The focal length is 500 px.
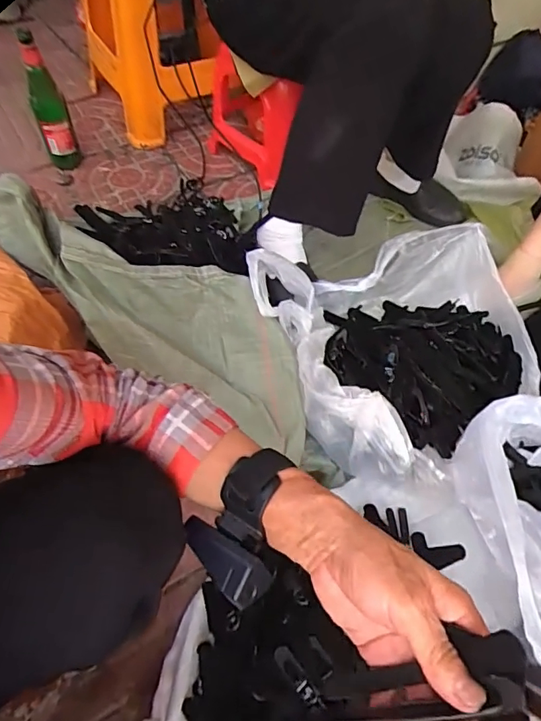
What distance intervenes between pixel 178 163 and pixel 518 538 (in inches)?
41.86

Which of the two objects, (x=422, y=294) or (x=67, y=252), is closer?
(x=67, y=252)

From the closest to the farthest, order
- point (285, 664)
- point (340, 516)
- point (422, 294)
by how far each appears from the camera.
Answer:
point (340, 516), point (285, 664), point (422, 294)

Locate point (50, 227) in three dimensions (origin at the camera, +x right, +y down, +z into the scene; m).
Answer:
(-0.337, -0.203, 0.759)

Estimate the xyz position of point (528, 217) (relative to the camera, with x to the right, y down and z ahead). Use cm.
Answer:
(48.7, -27.1, 93.6)

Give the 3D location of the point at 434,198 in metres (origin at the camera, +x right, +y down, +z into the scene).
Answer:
(0.337, -0.333, 1.019)

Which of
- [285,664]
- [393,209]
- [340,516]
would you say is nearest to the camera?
[340,516]

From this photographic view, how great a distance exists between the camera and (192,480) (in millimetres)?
357

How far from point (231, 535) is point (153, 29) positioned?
110.7cm

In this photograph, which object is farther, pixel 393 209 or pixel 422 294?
pixel 393 209

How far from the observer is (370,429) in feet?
2.023

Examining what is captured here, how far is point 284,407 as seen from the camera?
2.267ft

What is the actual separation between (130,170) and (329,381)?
79.6 cm

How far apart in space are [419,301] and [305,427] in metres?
0.318

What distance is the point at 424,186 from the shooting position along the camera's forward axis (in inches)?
39.21

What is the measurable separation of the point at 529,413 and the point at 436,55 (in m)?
0.550

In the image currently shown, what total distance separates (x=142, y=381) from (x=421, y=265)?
583 millimetres

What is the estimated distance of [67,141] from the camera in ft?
3.593

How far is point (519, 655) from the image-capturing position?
242 millimetres

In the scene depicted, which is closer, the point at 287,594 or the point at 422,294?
the point at 287,594

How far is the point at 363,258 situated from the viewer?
0.995m

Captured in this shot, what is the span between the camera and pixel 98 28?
1.144 meters

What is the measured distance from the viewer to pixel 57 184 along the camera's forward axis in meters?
1.121
